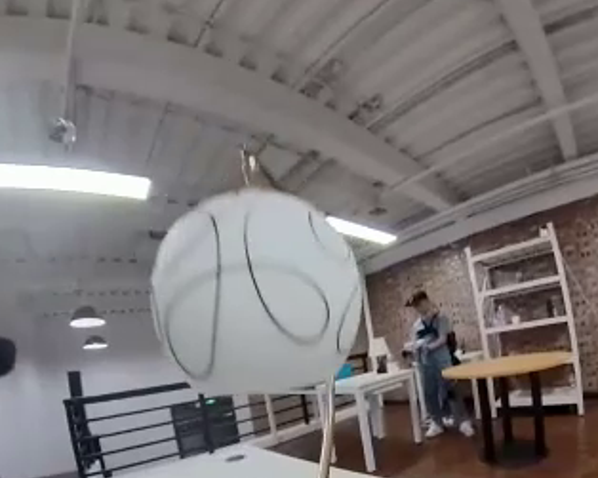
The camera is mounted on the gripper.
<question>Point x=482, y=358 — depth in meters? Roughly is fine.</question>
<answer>2.9 m.</answer>
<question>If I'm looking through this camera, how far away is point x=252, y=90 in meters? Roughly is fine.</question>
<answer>2.1 m.</answer>
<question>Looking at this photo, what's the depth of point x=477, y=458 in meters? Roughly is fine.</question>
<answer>1.5 m.</answer>
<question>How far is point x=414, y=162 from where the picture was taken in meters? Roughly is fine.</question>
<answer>3.3 m.</answer>
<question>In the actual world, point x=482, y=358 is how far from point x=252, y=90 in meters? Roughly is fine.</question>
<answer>3.6 m.</answer>
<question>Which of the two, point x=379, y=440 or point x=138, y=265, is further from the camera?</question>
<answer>Point x=138, y=265.</answer>
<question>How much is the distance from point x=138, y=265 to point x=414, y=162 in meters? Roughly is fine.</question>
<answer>4.4 m.</answer>
